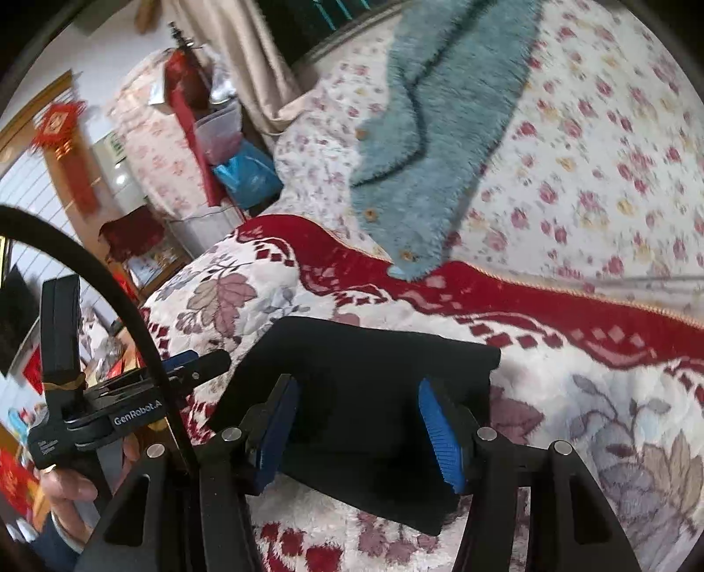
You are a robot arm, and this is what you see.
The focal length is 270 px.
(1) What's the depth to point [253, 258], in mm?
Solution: 547
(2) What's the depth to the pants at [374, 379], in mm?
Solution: 204
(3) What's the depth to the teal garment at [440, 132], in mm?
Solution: 368
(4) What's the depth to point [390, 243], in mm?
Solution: 507
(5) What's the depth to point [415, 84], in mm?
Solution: 352
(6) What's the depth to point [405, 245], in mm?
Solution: 471
